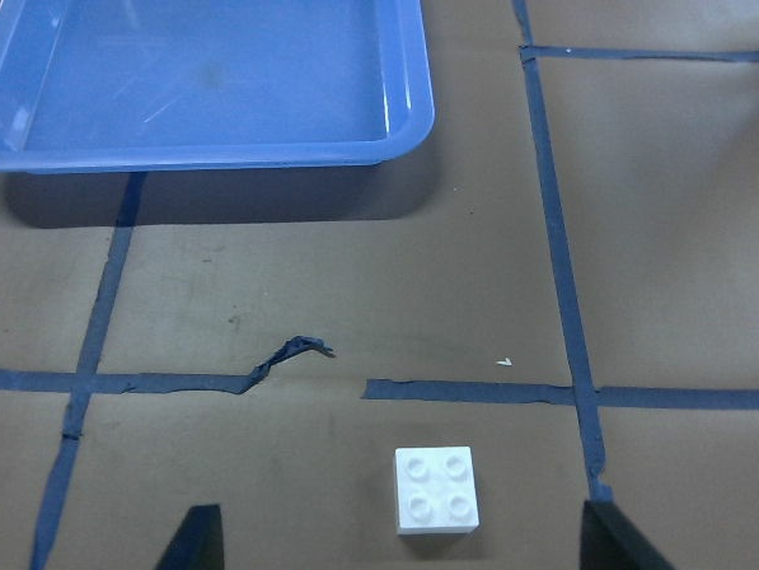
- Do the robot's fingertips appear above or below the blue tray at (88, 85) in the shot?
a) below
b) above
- a)
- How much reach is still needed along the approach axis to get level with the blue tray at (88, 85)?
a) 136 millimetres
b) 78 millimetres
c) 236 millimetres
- c)
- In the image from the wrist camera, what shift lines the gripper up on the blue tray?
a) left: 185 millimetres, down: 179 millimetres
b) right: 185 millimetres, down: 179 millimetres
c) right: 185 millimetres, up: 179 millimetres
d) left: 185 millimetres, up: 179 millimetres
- d)
